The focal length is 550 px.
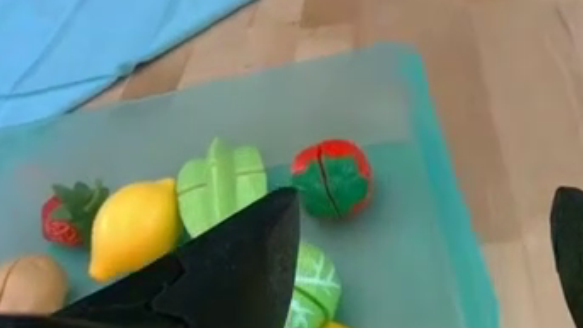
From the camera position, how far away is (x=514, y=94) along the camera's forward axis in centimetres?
34.2

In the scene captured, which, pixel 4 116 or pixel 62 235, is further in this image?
pixel 4 116

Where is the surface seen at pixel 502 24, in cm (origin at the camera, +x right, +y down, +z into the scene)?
(16.2, -10.7, 39.8)

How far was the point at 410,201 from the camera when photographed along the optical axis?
307 millimetres

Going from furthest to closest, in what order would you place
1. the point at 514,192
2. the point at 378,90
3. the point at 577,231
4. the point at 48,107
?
the point at 48,107 → the point at 378,90 → the point at 514,192 → the point at 577,231

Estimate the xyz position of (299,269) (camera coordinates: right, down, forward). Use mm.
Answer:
(5, 46, 249)

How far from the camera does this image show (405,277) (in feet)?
0.905

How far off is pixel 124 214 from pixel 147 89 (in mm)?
174

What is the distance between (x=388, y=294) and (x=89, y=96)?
309mm

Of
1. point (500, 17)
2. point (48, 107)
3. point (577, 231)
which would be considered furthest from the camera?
point (48, 107)

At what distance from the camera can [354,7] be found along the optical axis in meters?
0.466

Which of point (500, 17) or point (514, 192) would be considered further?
point (500, 17)

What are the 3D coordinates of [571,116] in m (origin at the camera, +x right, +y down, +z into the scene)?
(0.173, -0.029, 0.316)

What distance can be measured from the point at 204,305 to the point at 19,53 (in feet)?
1.801

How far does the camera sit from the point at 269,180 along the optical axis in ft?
1.148

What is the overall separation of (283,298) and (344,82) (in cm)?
23.8

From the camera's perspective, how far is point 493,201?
291mm

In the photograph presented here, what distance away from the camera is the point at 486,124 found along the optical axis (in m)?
0.331

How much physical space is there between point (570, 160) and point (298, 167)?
0.154 metres

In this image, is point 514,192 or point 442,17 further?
point 442,17

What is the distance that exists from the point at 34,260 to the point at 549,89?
0.314 metres

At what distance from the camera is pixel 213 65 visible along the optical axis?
1.501ft

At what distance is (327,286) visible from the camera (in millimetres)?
248
